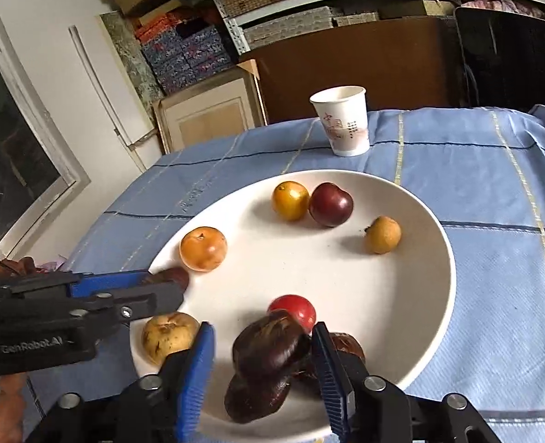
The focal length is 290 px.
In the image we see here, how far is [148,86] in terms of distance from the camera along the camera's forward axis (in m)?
1.43

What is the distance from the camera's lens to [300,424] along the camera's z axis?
118 mm

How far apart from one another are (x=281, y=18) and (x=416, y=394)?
1.32 m

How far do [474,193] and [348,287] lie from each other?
17.5cm

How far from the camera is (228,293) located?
0.792ft

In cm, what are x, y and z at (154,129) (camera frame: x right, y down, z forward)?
(-67.9, -55.4, 150.2)

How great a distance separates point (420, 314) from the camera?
0.488ft

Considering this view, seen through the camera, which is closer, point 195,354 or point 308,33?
point 195,354

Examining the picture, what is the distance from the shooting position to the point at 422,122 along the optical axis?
37.1 cm

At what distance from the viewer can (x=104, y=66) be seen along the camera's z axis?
1.16 m

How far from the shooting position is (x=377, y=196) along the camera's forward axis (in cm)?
24.5

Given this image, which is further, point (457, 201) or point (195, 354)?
point (457, 201)

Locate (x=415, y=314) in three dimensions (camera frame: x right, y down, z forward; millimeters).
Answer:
(90, 55, 154)

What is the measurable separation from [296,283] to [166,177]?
423mm

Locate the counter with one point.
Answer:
(516, 266)

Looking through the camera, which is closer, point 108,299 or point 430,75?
point 108,299

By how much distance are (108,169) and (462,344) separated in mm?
1548

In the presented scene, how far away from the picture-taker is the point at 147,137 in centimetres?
147.2
